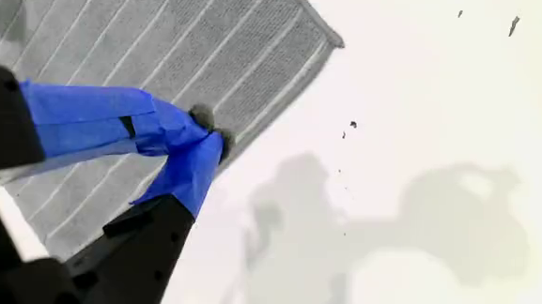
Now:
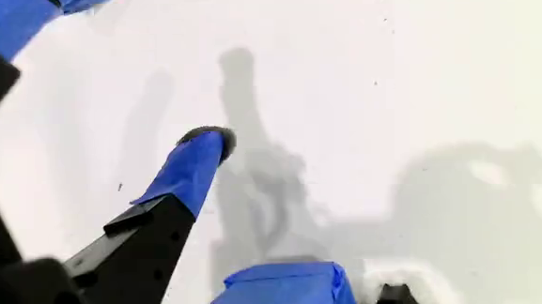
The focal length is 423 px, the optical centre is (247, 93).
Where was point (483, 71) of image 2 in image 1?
[417, 235]
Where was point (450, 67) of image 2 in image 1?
[394, 229]
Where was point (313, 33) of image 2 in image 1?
[292, 192]
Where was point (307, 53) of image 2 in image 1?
[289, 206]
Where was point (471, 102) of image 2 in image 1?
[410, 256]
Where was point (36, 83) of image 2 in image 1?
[60, 206]
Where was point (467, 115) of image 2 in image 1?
[408, 265]
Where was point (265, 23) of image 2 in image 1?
[255, 181]
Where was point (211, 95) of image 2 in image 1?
[213, 230]
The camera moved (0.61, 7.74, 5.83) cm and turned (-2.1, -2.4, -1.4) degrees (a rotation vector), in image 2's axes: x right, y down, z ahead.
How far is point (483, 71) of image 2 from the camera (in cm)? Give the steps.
Same point in image 1: (417, 235)
Lens distortion: small
With the camera's turn undone = (417, 235) rotated by (2.1, 2.4, 1.4) degrees = (432, 225)
Parallax in y = 225 - 71 = 154 px
Pixels from centre = 225 - 93 = 132 px
Depth = (focal length · move down - pixels from centre · move ahead) / parallax = (423 · 7.74 - 132 · 5.83) / 154 = (3274.02 - 769.56) / 154 = 2504.46 / 154 = 16.3 cm
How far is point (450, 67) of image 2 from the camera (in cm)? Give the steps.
Same point in image 1: (394, 229)
Lens distortion: small
With the camera's turn undone = (394, 229) rotated by (2.1, 2.4, 1.4) degrees = (409, 218)
Parallax in y = 218 - 67 = 151 px
Pixels from centre = 218 - 93 = 125 px
Depth = (focal length · move down - pixels from centre · move ahead) / parallax = (423 · 7.74 - 125 · 5.83) / 151 = (3274.02 - 728.75) / 151 = 2545.27 / 151 = 16.9 cm
